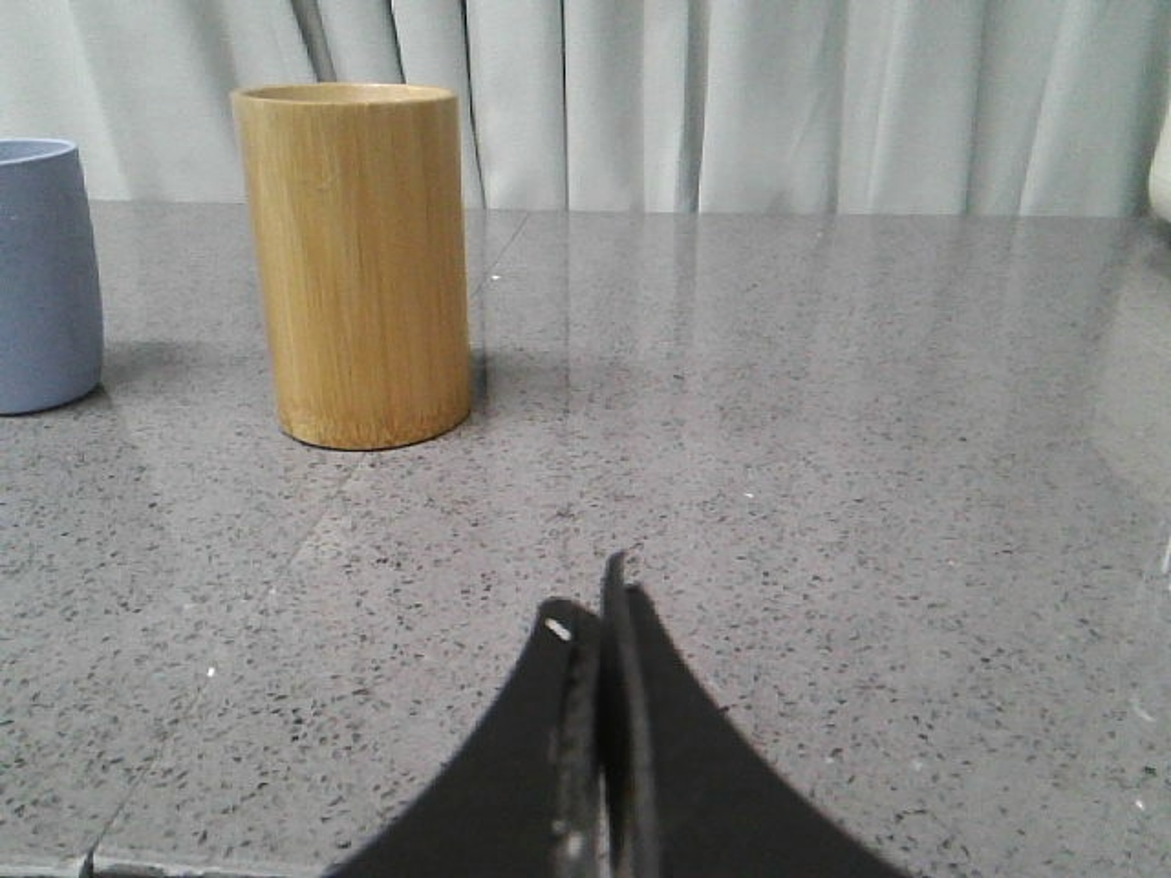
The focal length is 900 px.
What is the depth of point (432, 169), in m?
0.326
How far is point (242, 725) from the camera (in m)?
0.223
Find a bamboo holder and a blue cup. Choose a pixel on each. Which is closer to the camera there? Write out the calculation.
Bamboo holder: at (352, 165), depth ≈ 31.0 cm
Blue cup: at (50, 300), depth ≈ 37.1 cm
Compare the depths: 31.0 < 37.1
Closer: bamboo holder
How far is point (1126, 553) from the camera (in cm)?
28.9
